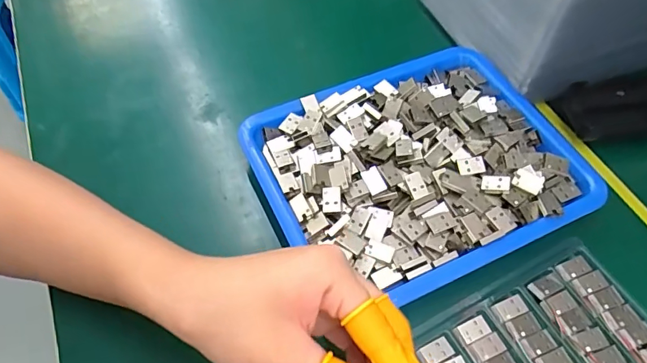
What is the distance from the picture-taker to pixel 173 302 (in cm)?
20.3

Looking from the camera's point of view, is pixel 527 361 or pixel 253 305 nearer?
pixel 253 305

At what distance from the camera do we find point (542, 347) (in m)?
0.270

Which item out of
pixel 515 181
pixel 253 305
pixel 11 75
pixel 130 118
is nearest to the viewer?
pixel 253 305

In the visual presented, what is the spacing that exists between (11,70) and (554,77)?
1.411 meters

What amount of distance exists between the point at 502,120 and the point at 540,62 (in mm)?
54

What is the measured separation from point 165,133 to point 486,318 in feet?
0.899

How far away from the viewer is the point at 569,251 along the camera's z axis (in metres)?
0.303

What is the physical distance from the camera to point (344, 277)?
0.201m

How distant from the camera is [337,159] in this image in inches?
12.67

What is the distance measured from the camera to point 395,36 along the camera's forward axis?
579 mm

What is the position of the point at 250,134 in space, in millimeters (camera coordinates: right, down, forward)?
(-53, -35, 333)

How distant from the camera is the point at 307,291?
0.198 m

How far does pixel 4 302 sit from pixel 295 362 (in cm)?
123.8

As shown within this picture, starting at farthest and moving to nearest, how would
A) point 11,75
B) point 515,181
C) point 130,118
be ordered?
point 11,75 → point 130,118 → point 515,181

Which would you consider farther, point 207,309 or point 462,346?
point 462,346

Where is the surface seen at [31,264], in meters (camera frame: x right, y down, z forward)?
(-0.172, 0.049, 0.268)

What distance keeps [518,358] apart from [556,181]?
0.406 feet

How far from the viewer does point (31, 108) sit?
0.377m

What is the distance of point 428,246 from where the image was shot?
29.6 centimetres

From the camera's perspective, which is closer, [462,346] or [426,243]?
[462,346]

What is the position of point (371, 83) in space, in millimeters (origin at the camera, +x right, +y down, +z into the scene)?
(38, -78, 362)

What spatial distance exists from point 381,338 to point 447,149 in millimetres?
169
